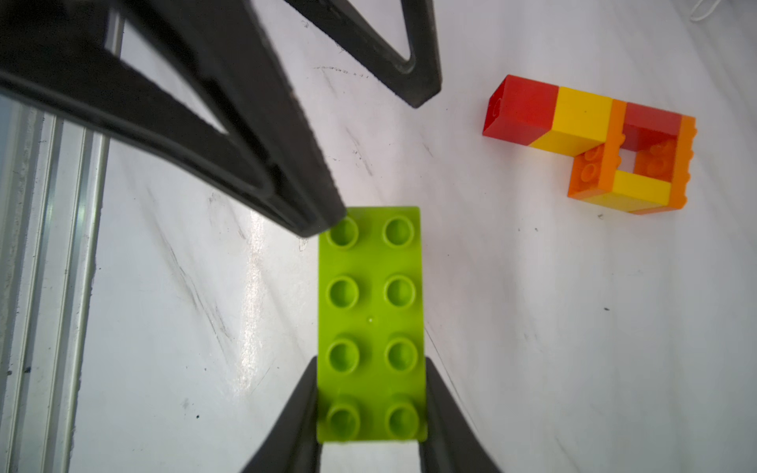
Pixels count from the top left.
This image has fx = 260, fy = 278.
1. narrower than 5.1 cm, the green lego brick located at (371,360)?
yep
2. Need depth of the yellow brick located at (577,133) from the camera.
roughly 19.0 cm
